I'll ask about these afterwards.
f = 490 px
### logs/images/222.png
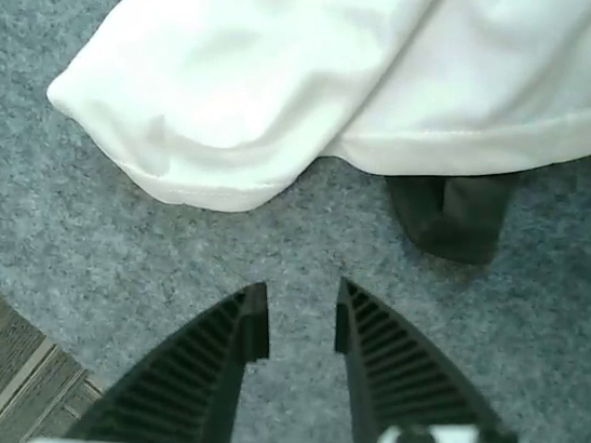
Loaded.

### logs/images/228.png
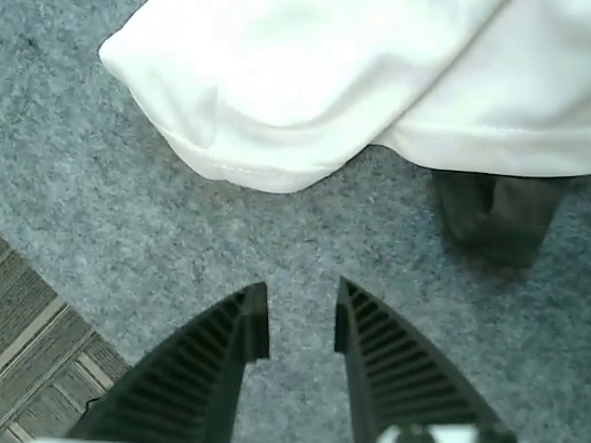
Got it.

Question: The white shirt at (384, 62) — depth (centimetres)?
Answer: 16 centimeters.

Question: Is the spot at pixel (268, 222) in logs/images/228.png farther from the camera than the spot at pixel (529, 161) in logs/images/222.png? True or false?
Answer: True.

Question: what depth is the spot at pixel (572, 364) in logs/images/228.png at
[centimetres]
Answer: 20 centimeters.

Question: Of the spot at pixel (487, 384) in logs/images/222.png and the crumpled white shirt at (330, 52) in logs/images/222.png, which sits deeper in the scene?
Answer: The spot at pixel (487, 384) in logs/images/222.png.

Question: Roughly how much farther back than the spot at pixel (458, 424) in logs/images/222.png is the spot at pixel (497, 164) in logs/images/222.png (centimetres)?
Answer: 10 centimeters.

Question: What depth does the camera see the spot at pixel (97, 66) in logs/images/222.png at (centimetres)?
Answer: 18 centimeters.

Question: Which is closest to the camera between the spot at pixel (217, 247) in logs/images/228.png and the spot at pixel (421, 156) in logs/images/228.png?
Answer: The spot at pixel (421, 156) in logs/images/228.png.

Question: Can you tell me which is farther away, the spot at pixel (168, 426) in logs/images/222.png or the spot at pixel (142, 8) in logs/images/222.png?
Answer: The spot at pixel (142, 8) in logs/images/222.png.

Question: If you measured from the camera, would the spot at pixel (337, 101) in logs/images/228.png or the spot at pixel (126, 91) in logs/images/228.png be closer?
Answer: The spot at pixel (337, 101) in logs/images/228.png.

